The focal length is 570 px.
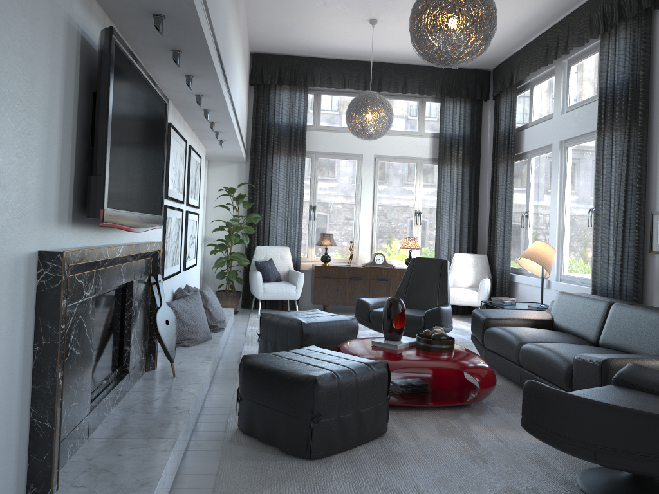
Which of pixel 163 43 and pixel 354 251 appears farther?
pixel 354 251

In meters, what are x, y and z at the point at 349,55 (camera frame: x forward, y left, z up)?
(7.33, -0.26, 2.17)

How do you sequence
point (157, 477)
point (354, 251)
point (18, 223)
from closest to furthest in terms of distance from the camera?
point (18, 223) → point (157, 477) → point (354, 251)

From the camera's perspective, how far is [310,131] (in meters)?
7.53

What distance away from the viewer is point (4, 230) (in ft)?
5.08

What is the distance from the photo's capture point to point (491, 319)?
175 inches

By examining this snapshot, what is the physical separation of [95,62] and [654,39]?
430 centimetres

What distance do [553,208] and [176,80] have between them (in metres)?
4.29

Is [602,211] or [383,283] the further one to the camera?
[383,283]

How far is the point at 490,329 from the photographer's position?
170 inches

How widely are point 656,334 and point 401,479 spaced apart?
1.94 m

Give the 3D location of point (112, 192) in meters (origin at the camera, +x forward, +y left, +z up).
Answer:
(2.17, 0.83, 0.12)

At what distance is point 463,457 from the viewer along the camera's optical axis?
2.62 meters

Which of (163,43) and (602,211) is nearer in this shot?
(163,43)

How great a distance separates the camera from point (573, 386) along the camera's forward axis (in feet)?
10.3

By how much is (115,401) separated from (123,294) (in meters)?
0.53

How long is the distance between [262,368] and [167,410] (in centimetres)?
47

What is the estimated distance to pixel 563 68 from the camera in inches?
237

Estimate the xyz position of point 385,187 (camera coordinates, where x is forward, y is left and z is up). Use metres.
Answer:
(7.65, -0.76, 0.49)

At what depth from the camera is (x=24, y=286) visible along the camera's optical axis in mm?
1689

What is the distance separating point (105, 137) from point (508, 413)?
2618 mm

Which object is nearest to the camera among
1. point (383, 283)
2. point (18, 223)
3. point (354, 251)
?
point (18, 223)

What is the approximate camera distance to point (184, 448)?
2.52m
